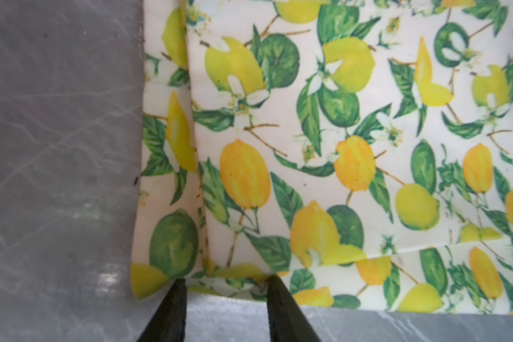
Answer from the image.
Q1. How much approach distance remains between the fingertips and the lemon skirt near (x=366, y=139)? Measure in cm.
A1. 3.7 cm more.

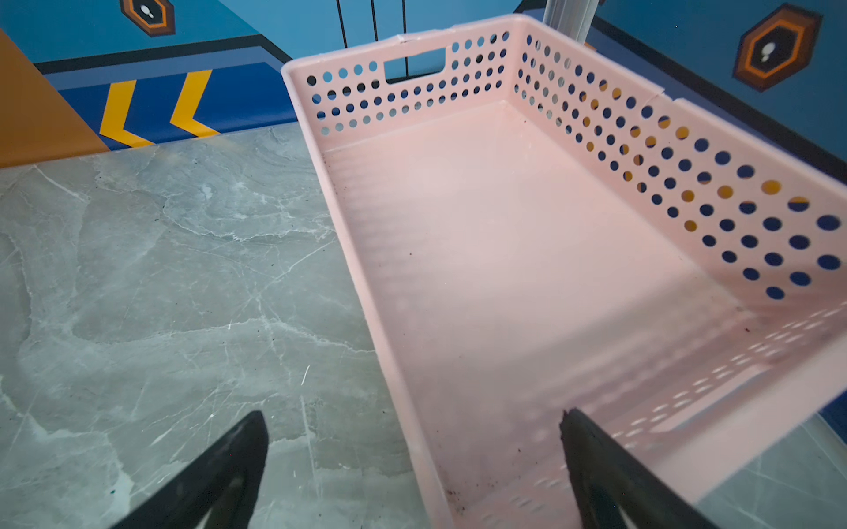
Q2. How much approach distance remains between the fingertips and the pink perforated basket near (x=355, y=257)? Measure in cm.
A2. 6.6 cm more.

